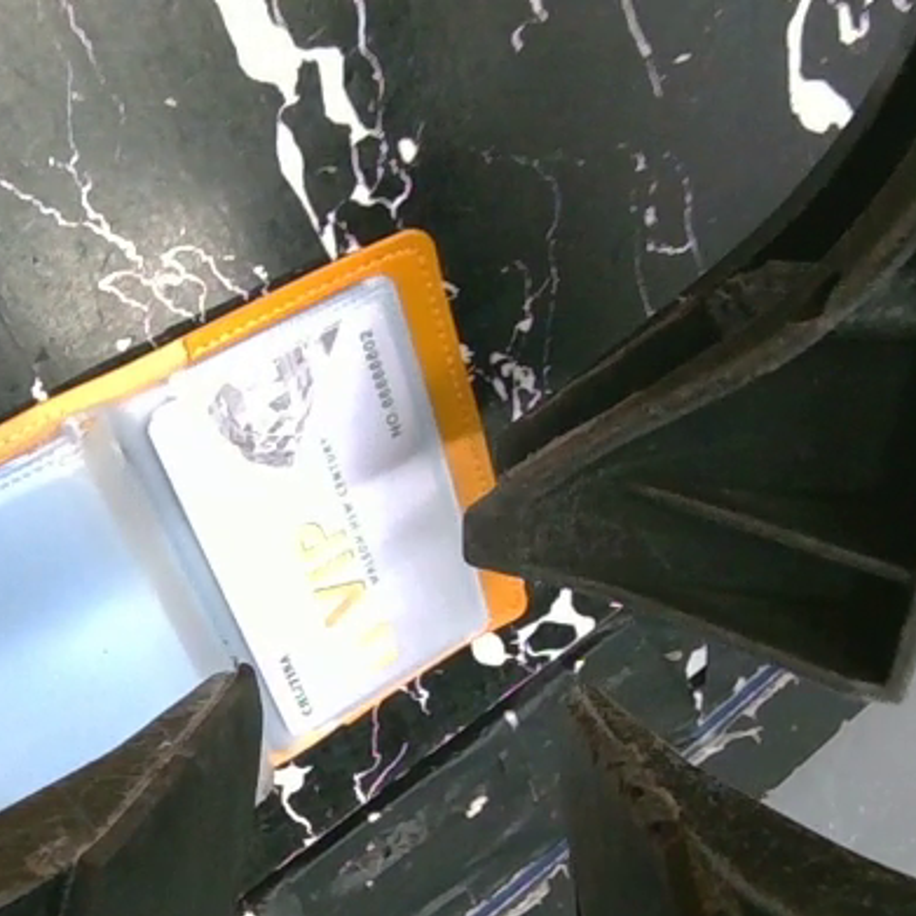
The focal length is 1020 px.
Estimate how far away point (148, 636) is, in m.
0.205
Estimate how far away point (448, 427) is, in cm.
23.0
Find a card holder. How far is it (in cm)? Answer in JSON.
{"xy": [197, 525], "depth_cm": 20.3}
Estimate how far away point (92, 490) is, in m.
0.189
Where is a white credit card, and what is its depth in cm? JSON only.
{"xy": [294, 434], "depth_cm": 20.7}
